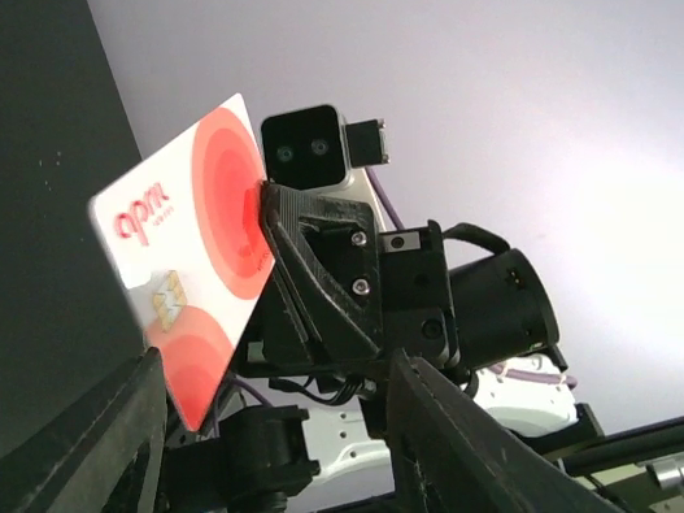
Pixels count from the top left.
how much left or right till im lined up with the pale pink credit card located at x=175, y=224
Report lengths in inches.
Left 0.9 inches
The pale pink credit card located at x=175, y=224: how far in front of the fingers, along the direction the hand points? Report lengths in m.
About 0.026 meters
